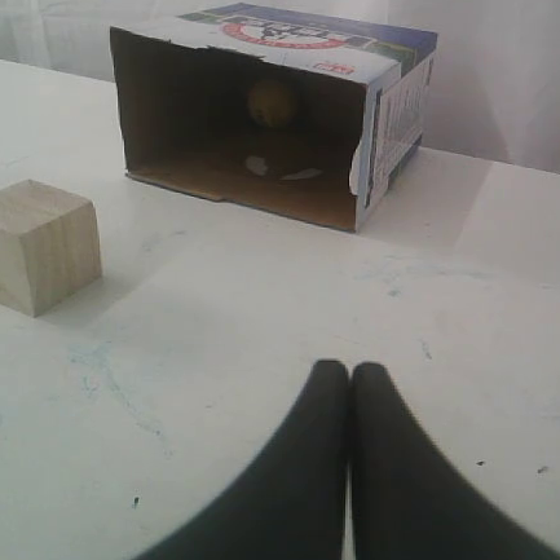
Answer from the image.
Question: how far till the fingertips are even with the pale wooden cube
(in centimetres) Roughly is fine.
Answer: 28

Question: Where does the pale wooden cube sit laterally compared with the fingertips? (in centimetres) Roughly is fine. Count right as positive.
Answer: -20

